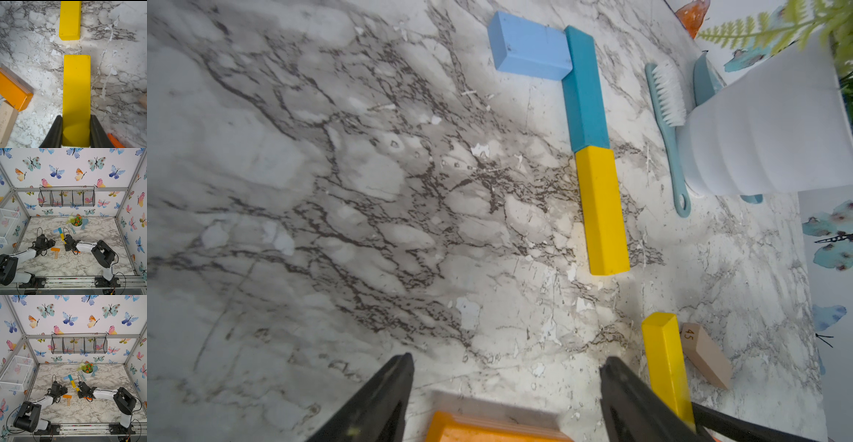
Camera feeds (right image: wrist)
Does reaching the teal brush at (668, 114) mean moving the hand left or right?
right

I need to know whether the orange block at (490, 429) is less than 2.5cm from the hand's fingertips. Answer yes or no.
No.

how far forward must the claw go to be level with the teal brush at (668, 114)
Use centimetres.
22.4

